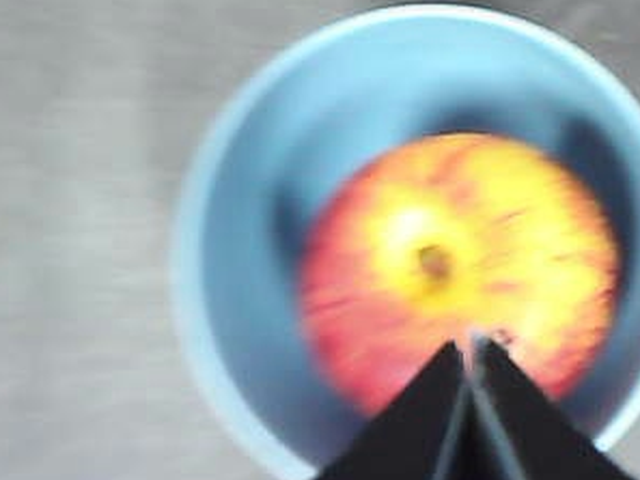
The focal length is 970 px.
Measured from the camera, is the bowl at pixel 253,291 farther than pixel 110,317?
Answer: No
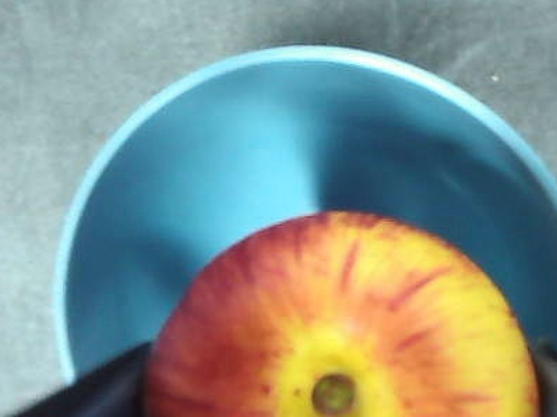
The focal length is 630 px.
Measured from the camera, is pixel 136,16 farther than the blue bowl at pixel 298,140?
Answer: Yes
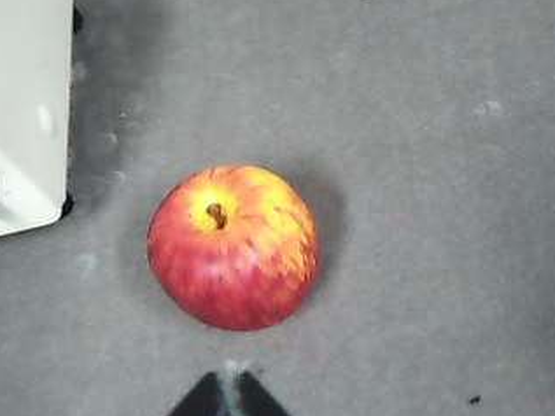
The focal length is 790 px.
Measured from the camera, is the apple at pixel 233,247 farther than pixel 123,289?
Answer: No
